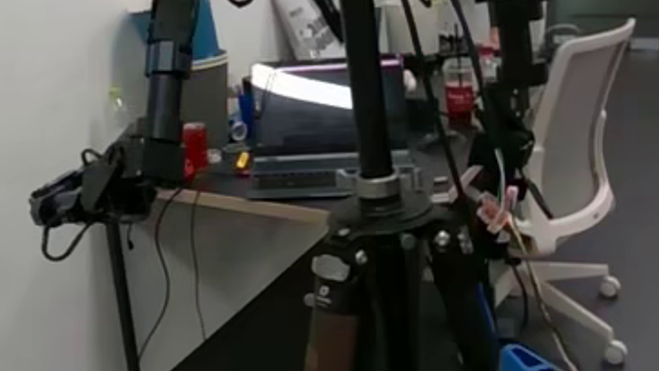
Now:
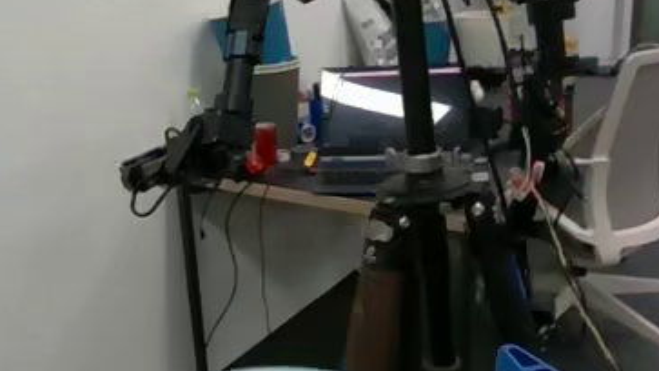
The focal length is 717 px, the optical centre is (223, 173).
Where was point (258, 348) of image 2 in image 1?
[194, 355]
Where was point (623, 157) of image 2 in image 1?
[556, 146]
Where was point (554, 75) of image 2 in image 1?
[521, 84]
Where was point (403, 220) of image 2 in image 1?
[360, 256]
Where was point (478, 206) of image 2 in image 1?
[442, 235]
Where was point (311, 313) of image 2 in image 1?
[248, 315]
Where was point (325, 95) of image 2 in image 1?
[256, 88]
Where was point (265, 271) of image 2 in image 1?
[199, 276]
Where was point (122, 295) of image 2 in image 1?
[46, 315]
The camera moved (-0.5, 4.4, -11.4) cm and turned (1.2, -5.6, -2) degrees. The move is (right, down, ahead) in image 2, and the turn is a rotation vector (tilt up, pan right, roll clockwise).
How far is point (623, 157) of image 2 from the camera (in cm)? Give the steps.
In image 1: (556, 146)
Lens distortion: small
With the camera's turn undone = (556, 146) rotated by (-1.2, 5.6, 2) degrees = (646, 174)
Parallax in x = 646 - 623 = 23 px
Pixels from centre = 646 - 223 = 423 px
Depth = (focal length · move right - pixels from centre · move ahead) / parallax = (717 · (-0.5) - 423 · (-11.4)) / 23 = (-358.5 - (-4822.2)) / 23 = 4463.7 / 23 = 194.1 cm
